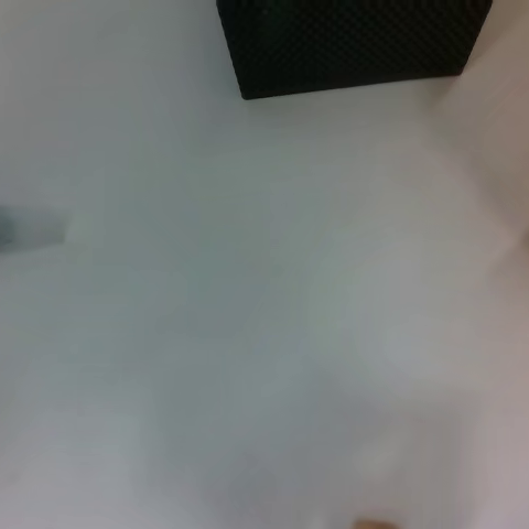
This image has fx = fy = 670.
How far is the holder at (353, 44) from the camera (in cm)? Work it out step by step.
Physical size ≈ 7.3 cm
Edge pixels: (229, 50), (472, 50)
Size in the image = 472 − 229 = 243 px
Distance = focal length × physical size / size in the image = 670 × 7.3 / 243 = 20.1 cm
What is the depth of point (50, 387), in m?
0.219
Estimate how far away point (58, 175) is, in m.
0.233
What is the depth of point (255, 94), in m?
0.224
